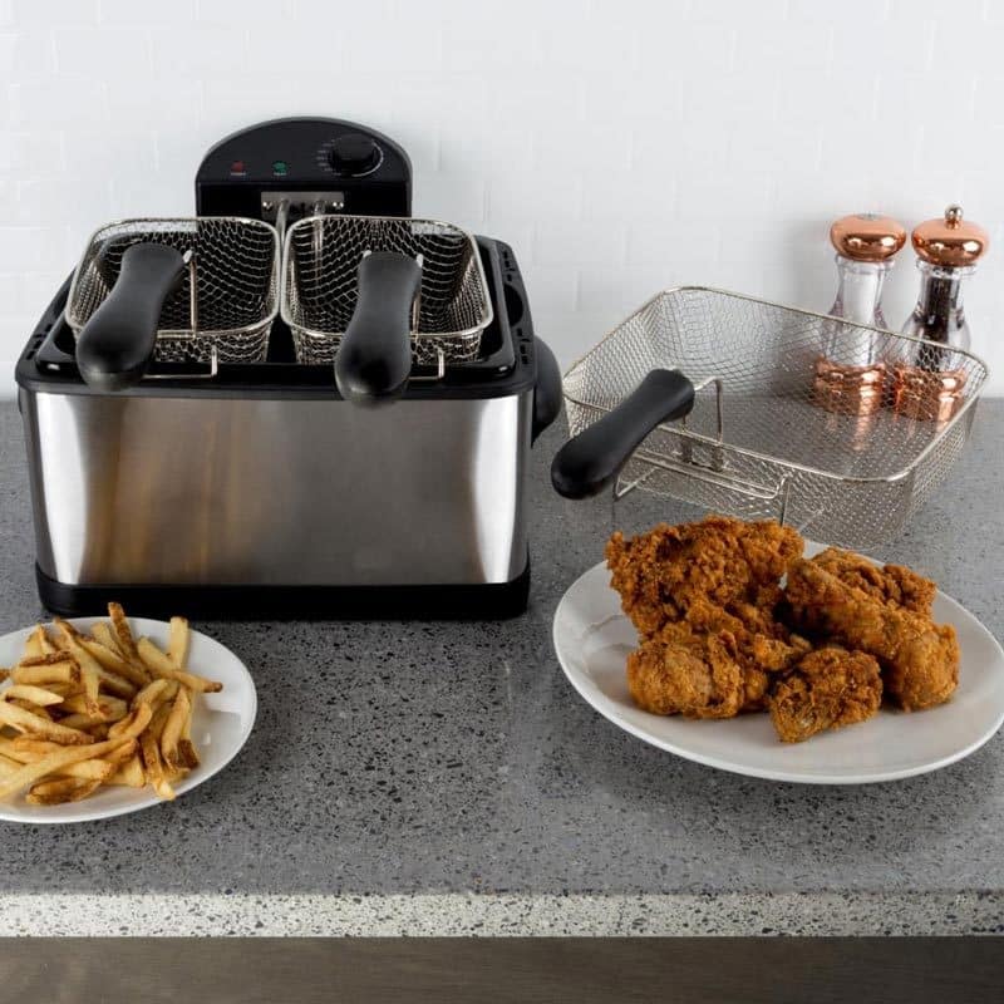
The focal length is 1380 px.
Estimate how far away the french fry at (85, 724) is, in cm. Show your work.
Edge pixels: (62, 719), (104, 728)
Actual size ≈ 2.9 cm
Apparent size = sqrt((104 - 62)^2 + (728 - 719)^2) = 43 px
Distance from the camera = focal length * actual size / apparent size = 1380 * 2.9 / 43 = 93.1 cm
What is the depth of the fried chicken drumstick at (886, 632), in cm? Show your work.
Edge pixels: (797, 562), (957, 689)
Actual size ≈ 14.5 cm
Apparent size = sqrt((957 - 797)^2 + (689 - 562)^2) = 204 px
Distance from the camera = focal length * actual size / apparent size = 1380 * 14.5 / 204 = 98.1 cm
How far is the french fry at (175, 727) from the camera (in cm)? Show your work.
Edge pixels: (189, 694), (165, 761)
Actual size ≈ 4.8 cm
Apparent size = sqrt((189 - 165)^2 + (761 - 694)^2) = 71 px
Distance from the camera = focal length * actual size / apparent size = 1380 * 4.8 / 71 = 93.3 cm
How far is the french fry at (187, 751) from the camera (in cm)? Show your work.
Edge pixels: (187, 738), (187, 770)
Actual size ≈ 2.1 cm
Apparent size = 770 - 738 = 32 px
Distance from the camera = focal length * actual size / apparent size = 1380 * 2.1 / 32 = 90.6 cm
